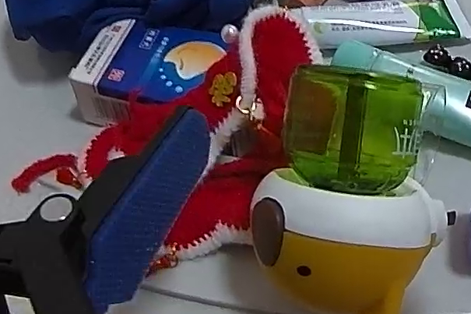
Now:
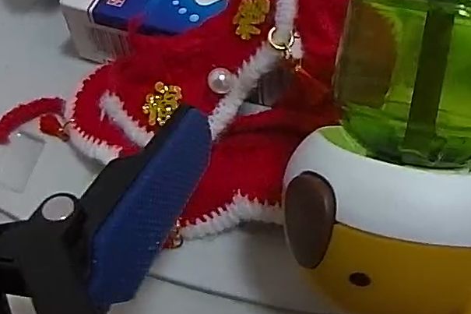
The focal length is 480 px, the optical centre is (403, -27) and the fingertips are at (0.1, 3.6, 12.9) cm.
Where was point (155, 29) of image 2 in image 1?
[149, 99]
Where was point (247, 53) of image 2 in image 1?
[221, 116]
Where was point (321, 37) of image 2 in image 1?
[278, 102]
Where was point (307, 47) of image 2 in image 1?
[267, 110]
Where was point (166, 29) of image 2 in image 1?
[157, 99]
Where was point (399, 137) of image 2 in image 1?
[332, 173]
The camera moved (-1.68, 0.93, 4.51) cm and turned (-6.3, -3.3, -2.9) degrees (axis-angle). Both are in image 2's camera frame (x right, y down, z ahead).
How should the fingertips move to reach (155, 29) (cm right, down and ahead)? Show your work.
In image 1: (149, 99)
Lens distortion: too large to triangulate
Estimated depth ≈ 15.1 cm
Right of the camera ≈ -8.7 cm
Down from the camera ≈ 2.0 cm
Offset = (right, down, depth) - fingertips = (-8.7, 2.0, 15.1) - (0.1, 3.6, 12.9) = (-8.8, -1.6, 2.2) cm
Would closing now pinch that exact spot? no
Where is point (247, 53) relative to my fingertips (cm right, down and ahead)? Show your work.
In image 1: (221, 116)
Lens distortion: too large to triangulate
Estimated depth ≈ 13.7 cm
Right of the camera ≈ -4.6 cm
Down from the camera ≈ 2.4 cm
Offset = (right, down, depth) - fingertips = (-4.6, 2.4, 13.7) - (0.1, 3.6, 12.9) = (-4.7, -1.2, 0.8) cm
Would closing now pinch that exact spot? maybe
